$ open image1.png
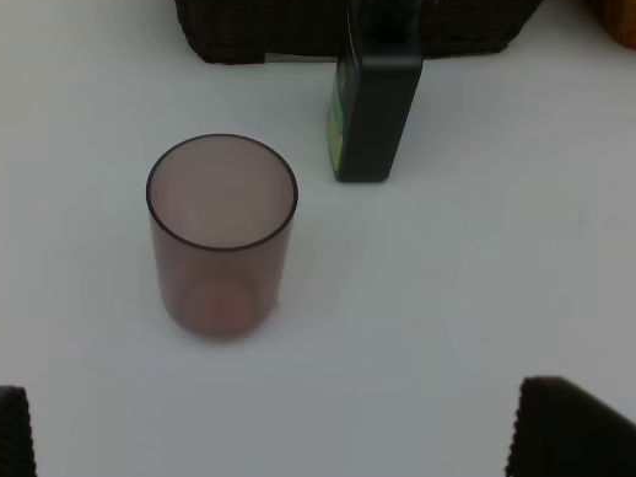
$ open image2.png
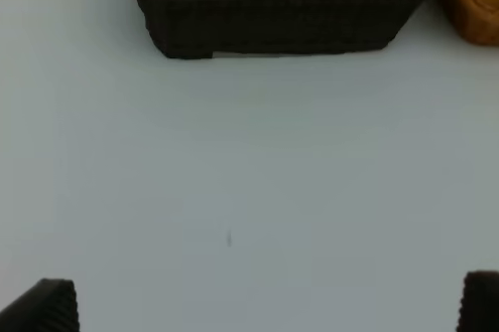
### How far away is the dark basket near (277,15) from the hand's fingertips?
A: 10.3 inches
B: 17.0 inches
B

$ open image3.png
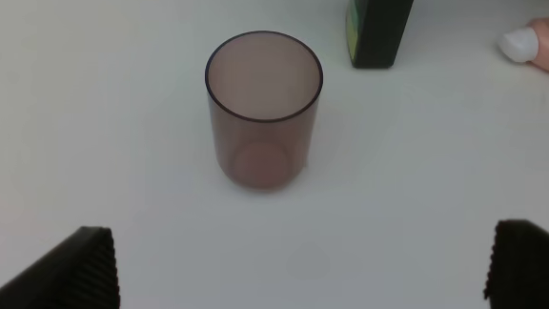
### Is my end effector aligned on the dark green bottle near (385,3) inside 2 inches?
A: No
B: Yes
A

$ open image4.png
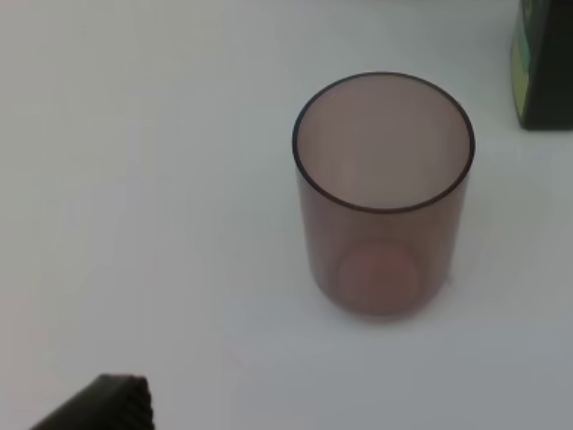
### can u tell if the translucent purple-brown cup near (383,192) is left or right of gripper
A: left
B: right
A

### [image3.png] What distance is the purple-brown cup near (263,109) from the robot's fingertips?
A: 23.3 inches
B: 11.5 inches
B

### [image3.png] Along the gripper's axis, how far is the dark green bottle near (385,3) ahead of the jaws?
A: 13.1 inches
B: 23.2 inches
A

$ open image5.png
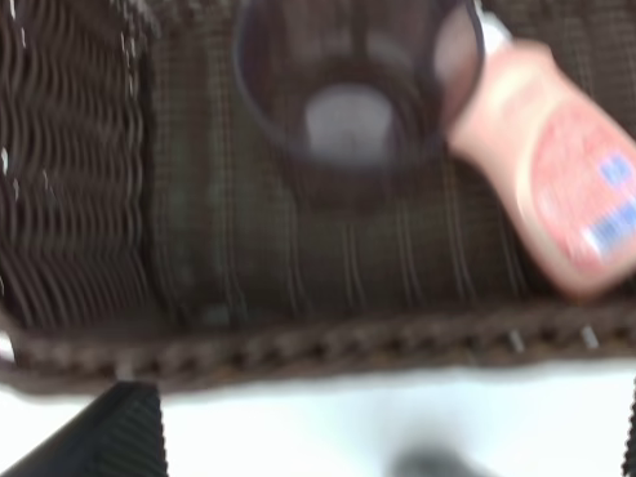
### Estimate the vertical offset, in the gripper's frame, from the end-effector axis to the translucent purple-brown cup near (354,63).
0.2 inches up

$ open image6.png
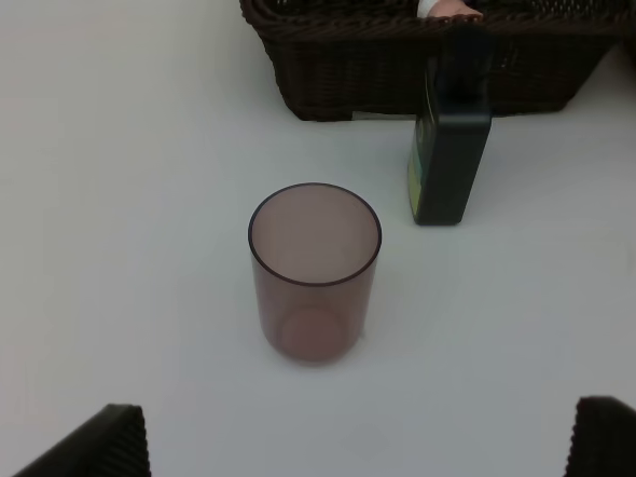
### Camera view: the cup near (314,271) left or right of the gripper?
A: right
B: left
B

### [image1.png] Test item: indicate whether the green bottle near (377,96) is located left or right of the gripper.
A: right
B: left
A

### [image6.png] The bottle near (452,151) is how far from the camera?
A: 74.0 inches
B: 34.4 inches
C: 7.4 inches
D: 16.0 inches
D

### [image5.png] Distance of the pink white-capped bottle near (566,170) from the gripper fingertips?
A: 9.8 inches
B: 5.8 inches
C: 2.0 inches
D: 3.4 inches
B

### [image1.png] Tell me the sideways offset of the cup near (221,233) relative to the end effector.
0.7 inches to the left

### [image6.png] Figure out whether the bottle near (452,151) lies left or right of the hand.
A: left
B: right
B

